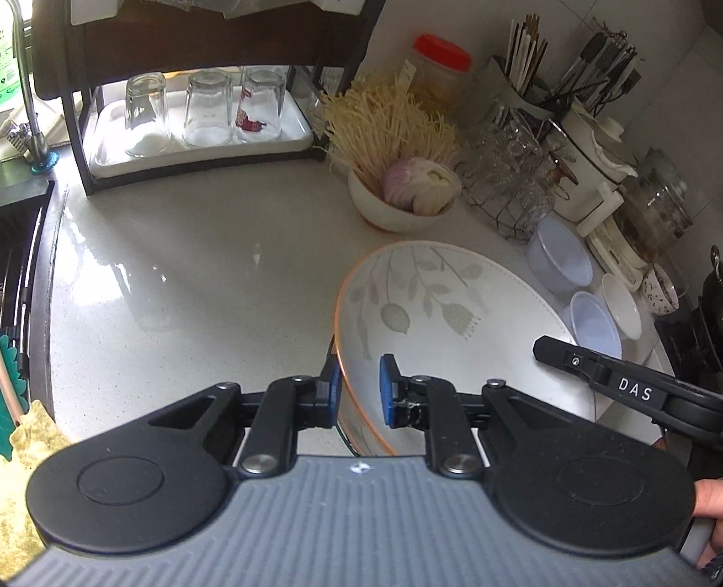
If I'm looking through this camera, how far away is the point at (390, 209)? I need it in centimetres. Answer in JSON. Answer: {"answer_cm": 31.3}
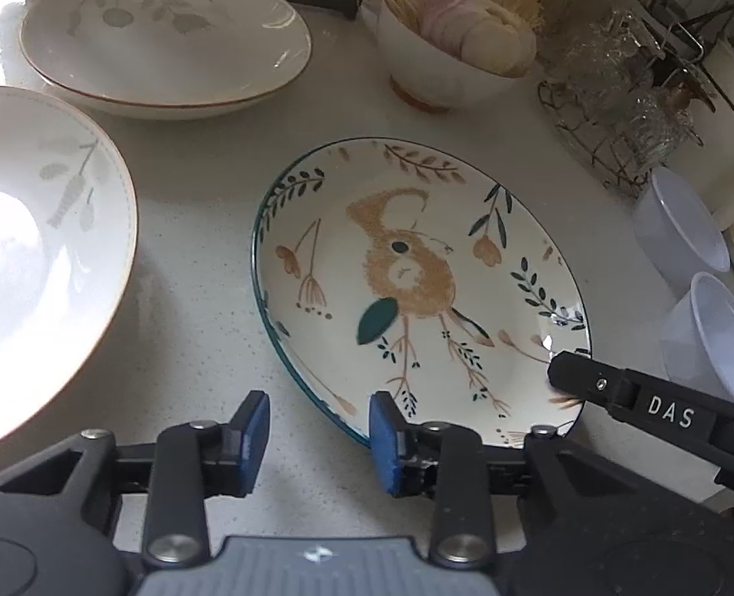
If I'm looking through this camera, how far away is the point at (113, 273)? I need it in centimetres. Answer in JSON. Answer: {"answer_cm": 16.3}
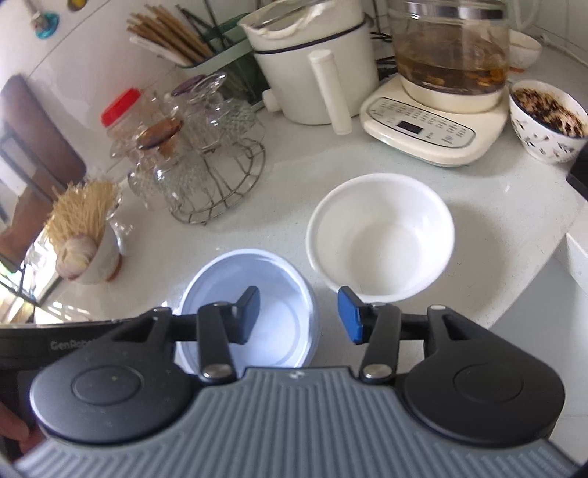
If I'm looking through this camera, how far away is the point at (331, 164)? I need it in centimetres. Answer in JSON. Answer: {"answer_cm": 33.2}
